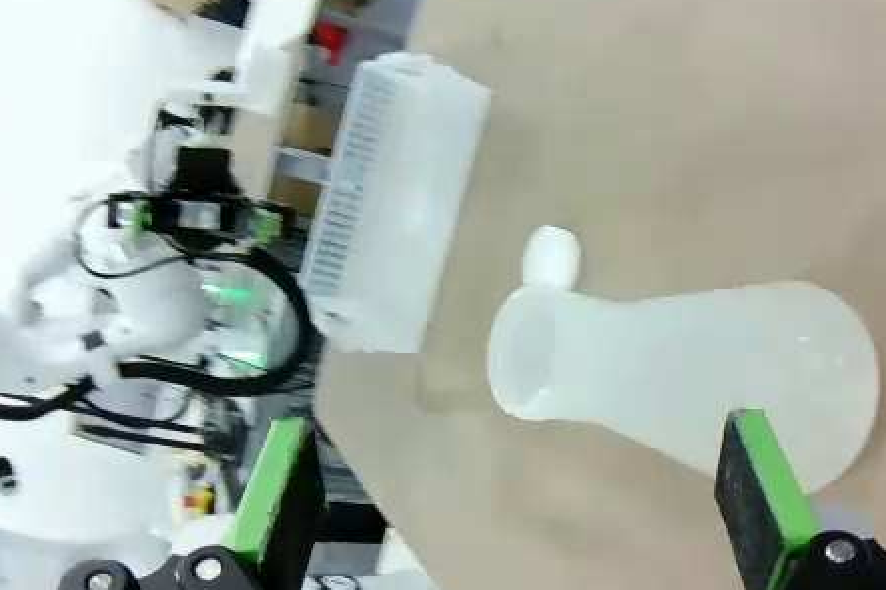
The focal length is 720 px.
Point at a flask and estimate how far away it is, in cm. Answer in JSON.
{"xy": [691, 375], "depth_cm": 24.9}
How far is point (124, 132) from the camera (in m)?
3.46
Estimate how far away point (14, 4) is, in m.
3.02
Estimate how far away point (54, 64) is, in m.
3.21
